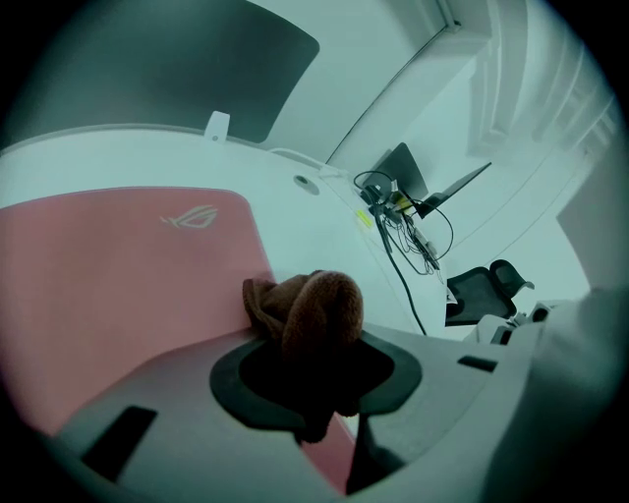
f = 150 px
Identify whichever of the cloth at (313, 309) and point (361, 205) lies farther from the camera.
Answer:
point (361, 205)
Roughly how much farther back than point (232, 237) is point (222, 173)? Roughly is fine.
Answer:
45 mm
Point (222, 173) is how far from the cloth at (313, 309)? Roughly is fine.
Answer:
226 mm
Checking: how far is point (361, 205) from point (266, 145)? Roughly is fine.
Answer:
438 mm
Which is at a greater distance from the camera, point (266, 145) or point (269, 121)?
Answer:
point (266, 145)
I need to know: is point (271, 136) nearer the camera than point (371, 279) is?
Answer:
no
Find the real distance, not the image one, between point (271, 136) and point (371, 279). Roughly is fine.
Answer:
589 mm
